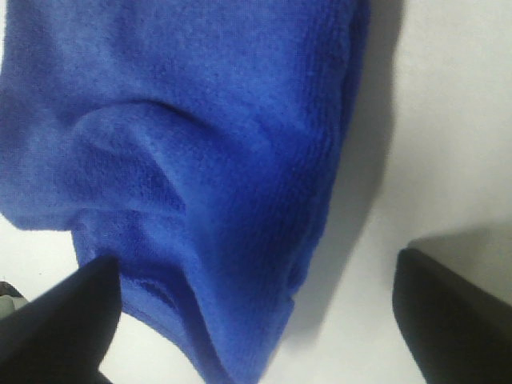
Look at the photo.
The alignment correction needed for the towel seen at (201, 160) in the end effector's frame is 15 mm left and 38 mm up.
